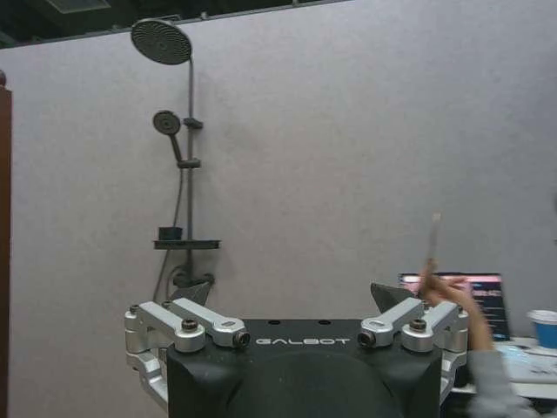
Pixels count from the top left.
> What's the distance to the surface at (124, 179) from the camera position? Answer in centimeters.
168.6
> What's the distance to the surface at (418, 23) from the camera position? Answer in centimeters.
145.5
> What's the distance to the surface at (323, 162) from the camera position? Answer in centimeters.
149.7
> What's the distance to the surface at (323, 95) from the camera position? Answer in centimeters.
151.5
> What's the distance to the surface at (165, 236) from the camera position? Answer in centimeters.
149.3
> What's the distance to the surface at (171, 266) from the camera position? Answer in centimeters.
159.0
